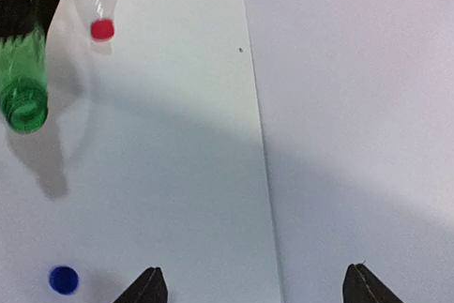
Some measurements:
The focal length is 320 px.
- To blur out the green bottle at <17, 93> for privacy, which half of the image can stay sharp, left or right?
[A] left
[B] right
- B
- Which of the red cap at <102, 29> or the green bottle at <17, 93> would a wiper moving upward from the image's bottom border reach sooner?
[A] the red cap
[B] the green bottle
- B
